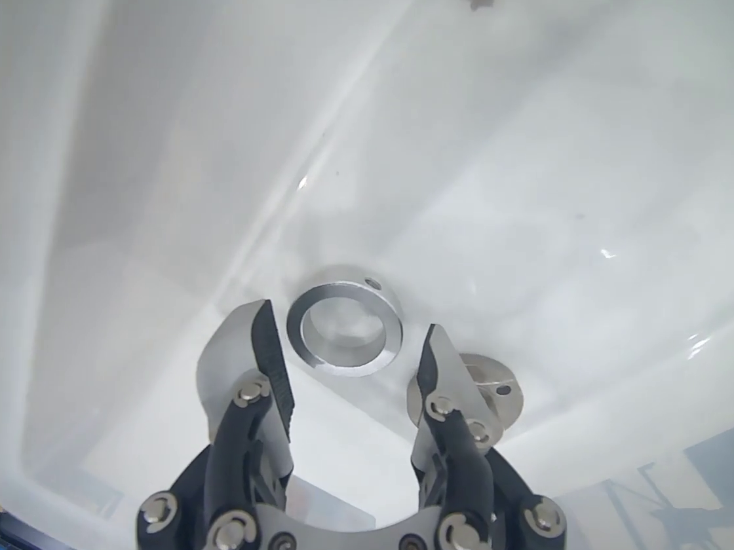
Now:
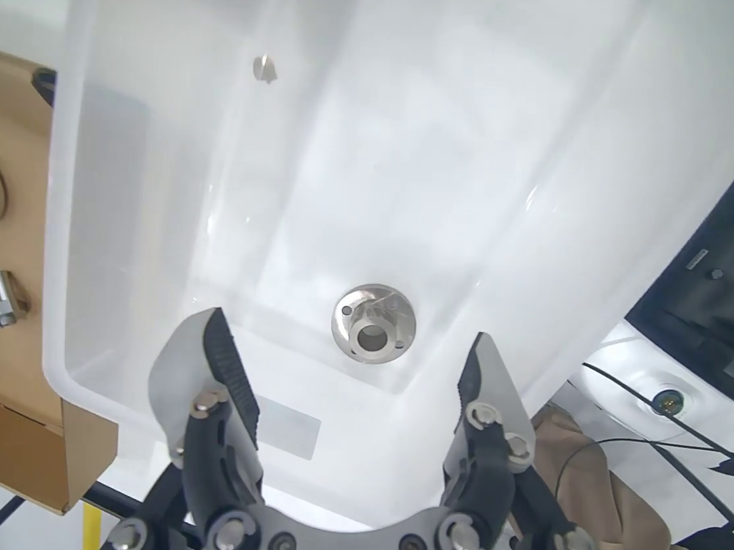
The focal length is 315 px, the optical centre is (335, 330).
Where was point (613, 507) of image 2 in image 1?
hidden
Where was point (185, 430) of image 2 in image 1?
on the gripper
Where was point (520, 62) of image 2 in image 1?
out of view
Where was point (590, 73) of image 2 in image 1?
out of view
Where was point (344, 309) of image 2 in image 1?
hidden
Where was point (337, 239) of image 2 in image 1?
[474, 296]
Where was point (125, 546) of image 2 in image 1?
on the gripper
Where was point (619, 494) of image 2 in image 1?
hidden
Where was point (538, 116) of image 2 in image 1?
out of view
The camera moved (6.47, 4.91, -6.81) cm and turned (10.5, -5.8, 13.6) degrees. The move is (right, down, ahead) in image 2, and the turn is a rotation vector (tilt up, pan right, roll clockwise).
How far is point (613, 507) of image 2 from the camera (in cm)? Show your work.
In image 1: hidden, so can't triangulate
Depth ≈ 50.7 cm
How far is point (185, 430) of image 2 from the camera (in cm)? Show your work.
In image 1: it moves with the camera, so can't triangulate
Depth ≈ 8.7 cm
